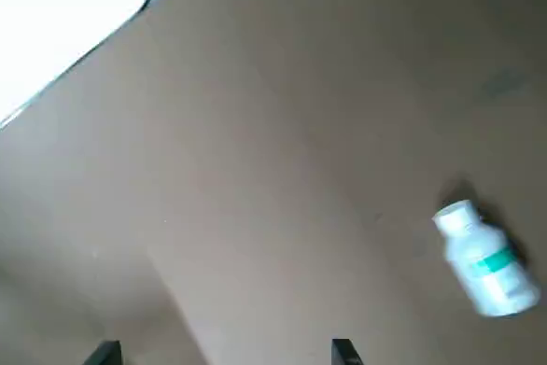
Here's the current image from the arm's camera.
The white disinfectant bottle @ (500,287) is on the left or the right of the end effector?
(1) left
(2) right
(2)
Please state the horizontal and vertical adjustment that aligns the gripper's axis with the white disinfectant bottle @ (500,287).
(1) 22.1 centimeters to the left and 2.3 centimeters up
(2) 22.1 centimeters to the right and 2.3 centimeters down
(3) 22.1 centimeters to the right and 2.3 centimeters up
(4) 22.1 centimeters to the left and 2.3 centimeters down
(2)
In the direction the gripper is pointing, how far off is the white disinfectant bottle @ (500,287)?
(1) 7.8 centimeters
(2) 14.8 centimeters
(2)
